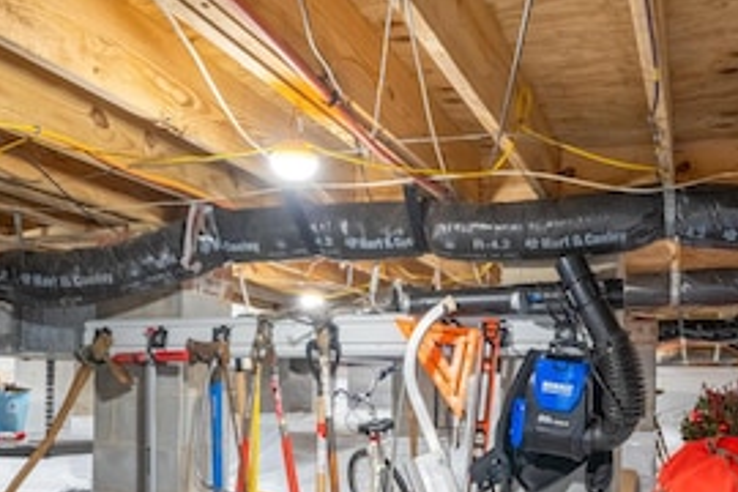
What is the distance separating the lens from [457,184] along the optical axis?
3.60 metres

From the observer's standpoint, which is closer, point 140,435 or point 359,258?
point 359,258

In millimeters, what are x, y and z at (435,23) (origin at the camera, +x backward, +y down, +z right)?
(-1952, -459, 139)

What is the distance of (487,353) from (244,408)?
1.30 m

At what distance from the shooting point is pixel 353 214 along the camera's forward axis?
11.0 feet

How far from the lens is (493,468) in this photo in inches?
141

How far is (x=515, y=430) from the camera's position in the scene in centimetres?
359

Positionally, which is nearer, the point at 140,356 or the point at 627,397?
the point at 627,397

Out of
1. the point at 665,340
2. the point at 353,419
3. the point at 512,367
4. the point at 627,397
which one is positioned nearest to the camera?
the point at 627,397

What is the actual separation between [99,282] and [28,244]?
2.52 feet

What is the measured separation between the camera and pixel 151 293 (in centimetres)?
426

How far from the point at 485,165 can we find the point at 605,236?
618 millimetres

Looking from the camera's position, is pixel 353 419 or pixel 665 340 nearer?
pixel 353 419

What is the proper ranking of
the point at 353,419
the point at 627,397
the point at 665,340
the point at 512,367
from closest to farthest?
1. the point at 627,397
2. the point at 512,367
3. the point at 353,419
4. the point at 665,340

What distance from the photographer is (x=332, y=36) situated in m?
2.21

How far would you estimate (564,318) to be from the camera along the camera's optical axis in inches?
139

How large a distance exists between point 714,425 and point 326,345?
502 centimetres

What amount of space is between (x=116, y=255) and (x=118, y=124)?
0.82 m

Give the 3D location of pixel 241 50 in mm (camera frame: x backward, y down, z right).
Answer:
(-2039, -425, -285)

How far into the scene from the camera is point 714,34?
2.52m

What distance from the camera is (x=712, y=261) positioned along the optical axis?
546cm

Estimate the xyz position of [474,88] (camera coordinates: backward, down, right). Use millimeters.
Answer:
(-2267, -377, 258)

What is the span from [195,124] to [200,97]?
92 mm
